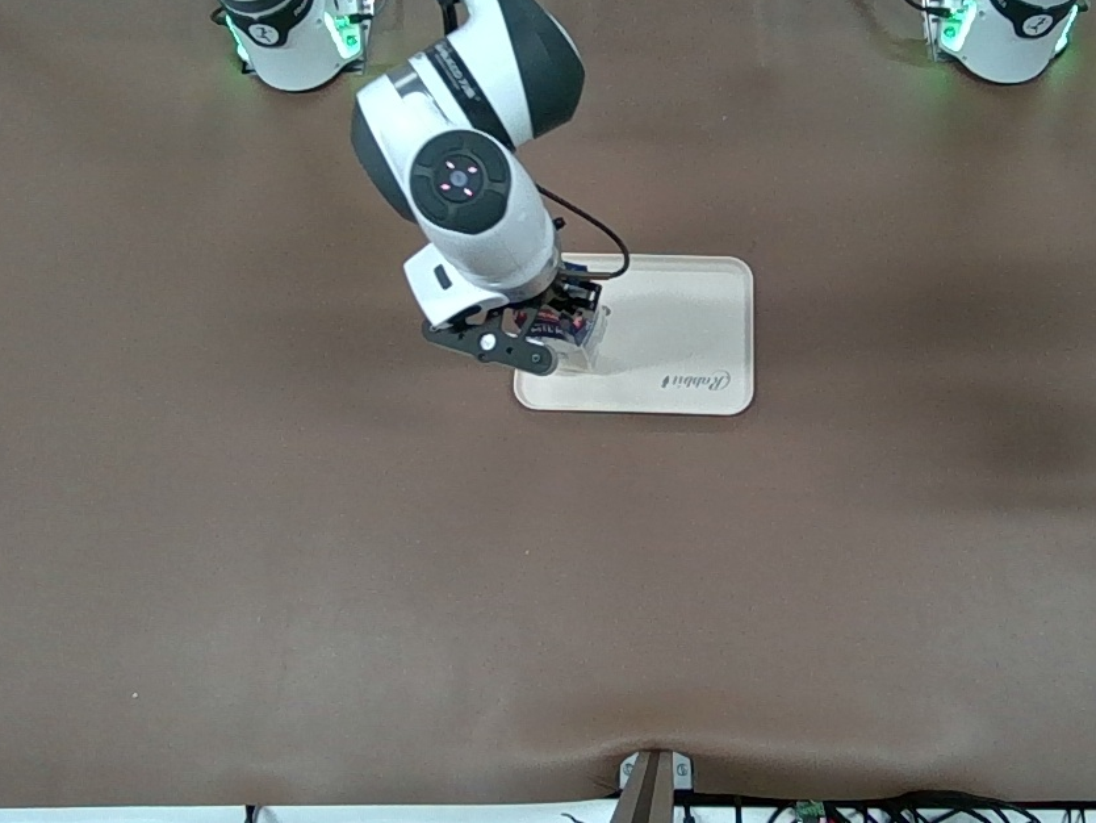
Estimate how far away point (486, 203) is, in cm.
57.1
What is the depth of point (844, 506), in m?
1.056
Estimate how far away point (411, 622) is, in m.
1.016
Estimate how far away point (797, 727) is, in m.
0.964
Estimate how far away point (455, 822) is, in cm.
95.0
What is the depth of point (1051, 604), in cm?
101.1
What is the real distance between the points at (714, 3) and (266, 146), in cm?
69.6
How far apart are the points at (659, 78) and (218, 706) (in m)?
0.996
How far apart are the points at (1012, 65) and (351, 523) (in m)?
1.086
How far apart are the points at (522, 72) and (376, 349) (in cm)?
62.1
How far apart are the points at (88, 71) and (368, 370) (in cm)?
67.6
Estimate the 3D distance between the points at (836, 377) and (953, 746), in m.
0.439
